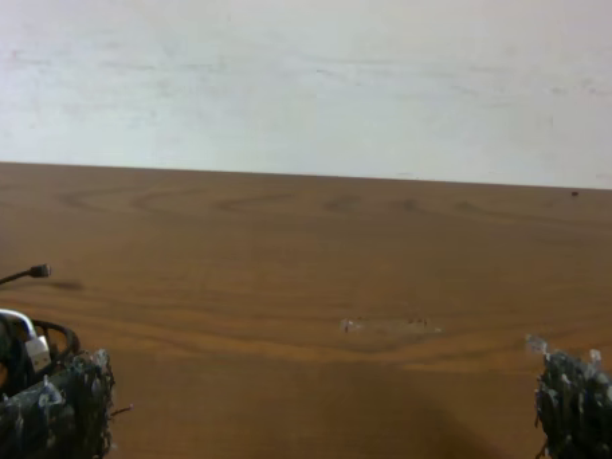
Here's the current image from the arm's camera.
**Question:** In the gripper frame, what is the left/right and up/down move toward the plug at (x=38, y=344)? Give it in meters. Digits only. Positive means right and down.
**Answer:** (-0.198, 0.125)

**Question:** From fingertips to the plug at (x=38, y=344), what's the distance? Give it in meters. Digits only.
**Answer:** 0.294

